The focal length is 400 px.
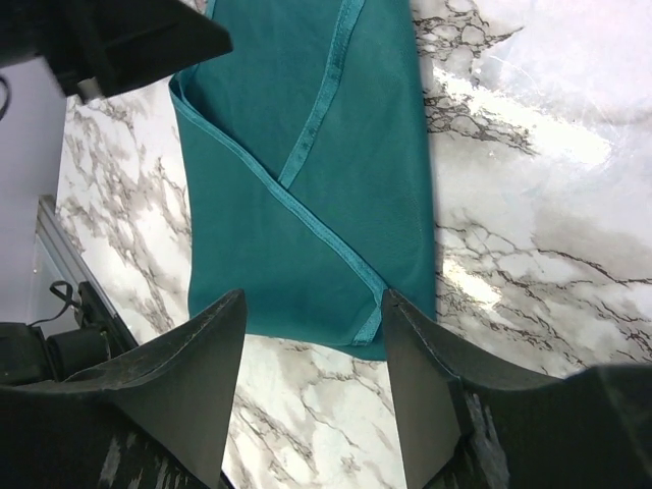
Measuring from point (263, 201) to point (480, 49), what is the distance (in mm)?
175

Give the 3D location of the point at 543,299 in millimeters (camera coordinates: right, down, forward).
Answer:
(104, 25, 191)

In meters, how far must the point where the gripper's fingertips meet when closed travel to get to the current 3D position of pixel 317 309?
0.125

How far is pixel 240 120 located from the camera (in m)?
0.307

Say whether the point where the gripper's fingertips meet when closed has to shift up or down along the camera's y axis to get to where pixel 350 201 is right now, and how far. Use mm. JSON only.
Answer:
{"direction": "up", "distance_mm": 48}

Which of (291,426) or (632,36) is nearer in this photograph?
(632,36)

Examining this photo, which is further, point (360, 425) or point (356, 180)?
point (360, 425)

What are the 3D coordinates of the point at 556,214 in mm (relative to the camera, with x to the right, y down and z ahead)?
(106, -15, 184)

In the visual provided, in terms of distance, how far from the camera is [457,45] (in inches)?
8.03

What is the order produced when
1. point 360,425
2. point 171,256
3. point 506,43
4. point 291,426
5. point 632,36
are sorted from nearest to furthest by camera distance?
point 632,36 < point 506,43 < point 360,425 < point 291,426 < point 171,256

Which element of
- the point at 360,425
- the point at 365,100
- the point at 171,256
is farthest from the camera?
the point at 171,256

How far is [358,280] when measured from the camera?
0.835ft

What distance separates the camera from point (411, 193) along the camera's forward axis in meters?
0.223

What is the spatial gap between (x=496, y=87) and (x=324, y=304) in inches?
6.41

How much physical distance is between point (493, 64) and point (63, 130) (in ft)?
2.052

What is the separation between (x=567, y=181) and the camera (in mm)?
180

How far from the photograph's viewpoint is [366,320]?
0.247 metres

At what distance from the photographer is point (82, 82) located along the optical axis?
0.600 ft

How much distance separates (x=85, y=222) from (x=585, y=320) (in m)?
0.574

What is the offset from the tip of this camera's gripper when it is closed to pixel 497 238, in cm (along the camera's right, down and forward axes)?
(9.2, -2.4, 5.3)

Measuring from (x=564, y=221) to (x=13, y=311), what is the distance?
875 millimetres

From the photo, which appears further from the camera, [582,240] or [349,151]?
[349,151]

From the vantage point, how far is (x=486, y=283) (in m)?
0.208

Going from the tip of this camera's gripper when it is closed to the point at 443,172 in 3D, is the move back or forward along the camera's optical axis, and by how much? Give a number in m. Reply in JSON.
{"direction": "forward", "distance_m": 0.067}

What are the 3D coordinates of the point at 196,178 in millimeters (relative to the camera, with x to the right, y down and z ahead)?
(-116, -59, 349)

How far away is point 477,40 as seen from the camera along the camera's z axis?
19.8cm

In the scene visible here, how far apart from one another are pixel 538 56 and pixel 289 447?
1.022 feet
